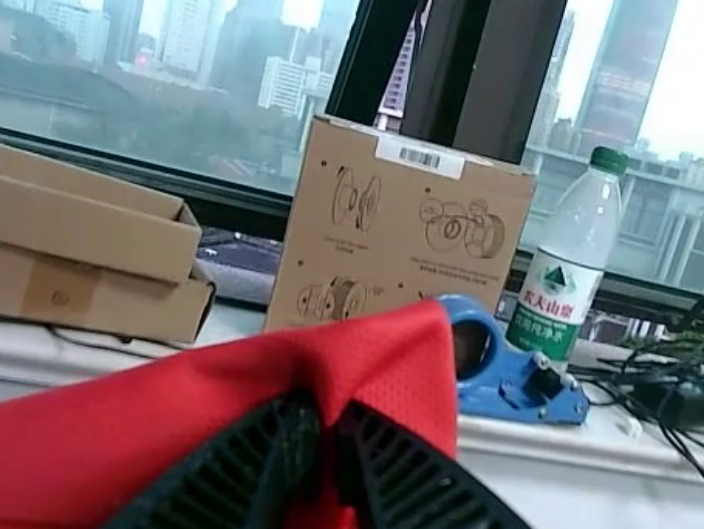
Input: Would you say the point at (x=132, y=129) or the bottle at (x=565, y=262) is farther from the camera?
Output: point at (x=132, y=129)
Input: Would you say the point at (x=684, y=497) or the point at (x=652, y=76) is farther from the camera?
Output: point at (x=652, y=76)
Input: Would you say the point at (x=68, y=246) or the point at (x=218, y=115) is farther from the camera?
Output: point at (x=218, y=115)
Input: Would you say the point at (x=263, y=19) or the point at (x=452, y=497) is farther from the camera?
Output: point at (x=263, y=19)
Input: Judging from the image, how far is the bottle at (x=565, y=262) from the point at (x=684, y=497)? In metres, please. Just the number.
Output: 0.200
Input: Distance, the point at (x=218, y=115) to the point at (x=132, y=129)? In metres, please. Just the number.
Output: 0.097
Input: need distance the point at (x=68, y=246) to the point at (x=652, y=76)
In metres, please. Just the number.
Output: 0.702
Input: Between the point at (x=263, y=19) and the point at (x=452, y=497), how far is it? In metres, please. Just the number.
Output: 0.756
